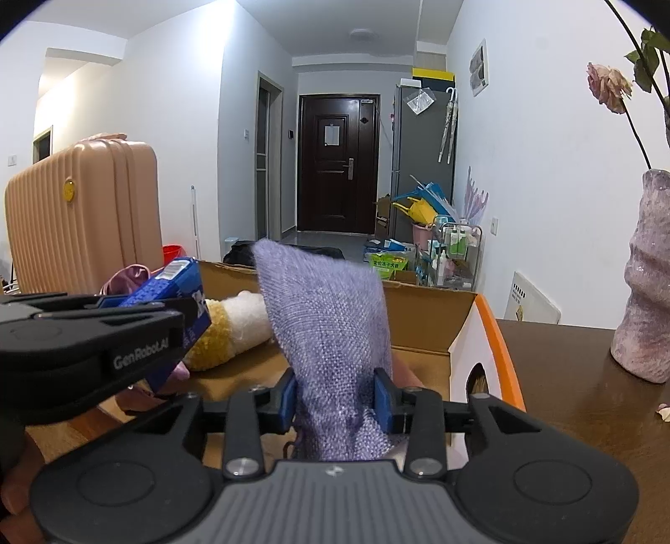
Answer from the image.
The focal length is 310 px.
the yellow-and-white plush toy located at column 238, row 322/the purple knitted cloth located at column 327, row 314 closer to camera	the purple knitted cloth
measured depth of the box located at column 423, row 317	29 cm
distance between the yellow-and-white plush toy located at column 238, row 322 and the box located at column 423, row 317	17 cm
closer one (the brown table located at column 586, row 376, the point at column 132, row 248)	the brown table located at column 586, row 376
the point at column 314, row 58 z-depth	332 cm
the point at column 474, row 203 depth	183 cm
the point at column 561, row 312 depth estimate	78 cm
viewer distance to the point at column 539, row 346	31 cm
